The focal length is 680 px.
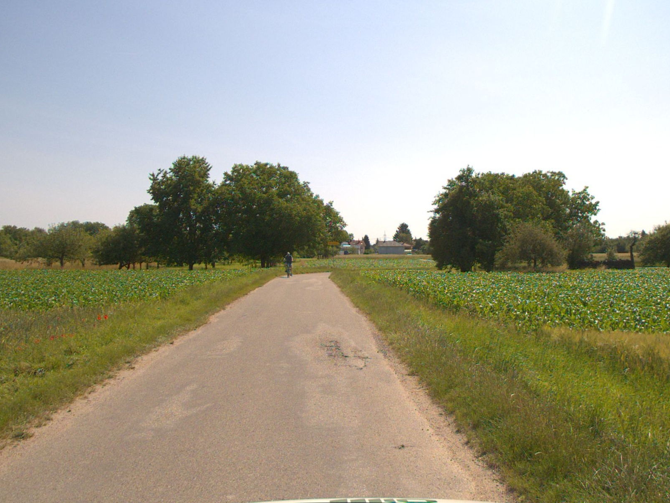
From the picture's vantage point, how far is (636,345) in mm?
8682

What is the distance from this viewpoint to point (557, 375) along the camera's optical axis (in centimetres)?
690

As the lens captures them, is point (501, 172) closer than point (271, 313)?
No

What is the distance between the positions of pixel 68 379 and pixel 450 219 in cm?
6074

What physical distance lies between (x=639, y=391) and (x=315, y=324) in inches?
324

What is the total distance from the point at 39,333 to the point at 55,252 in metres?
72.9

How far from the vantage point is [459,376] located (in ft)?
24.0

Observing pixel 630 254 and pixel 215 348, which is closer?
pixel 215 348

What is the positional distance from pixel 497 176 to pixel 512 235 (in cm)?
982

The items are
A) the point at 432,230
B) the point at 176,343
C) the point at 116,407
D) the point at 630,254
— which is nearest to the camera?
the point at 116,407

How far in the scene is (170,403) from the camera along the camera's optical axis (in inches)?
275

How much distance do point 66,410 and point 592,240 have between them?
77.9 meters

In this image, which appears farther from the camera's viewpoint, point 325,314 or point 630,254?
point 630,254

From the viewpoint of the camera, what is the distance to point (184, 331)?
1337 cm

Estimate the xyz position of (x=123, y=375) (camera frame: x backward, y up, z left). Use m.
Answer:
(-8.68, -1.50, 2.70)

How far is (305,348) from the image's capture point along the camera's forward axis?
10755mm

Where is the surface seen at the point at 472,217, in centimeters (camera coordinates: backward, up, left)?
(-6610, 320, -1351)

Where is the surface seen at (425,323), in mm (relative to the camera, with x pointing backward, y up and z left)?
(-12463, -1270, -1669)

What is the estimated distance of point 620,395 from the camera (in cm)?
618

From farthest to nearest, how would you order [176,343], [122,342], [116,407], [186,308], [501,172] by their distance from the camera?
[501,172] > [186,308] > [176,343] > [122,342] > [116,407]

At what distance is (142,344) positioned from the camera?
35.8ft

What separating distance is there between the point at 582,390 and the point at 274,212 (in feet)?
235

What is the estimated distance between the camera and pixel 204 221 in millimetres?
79502
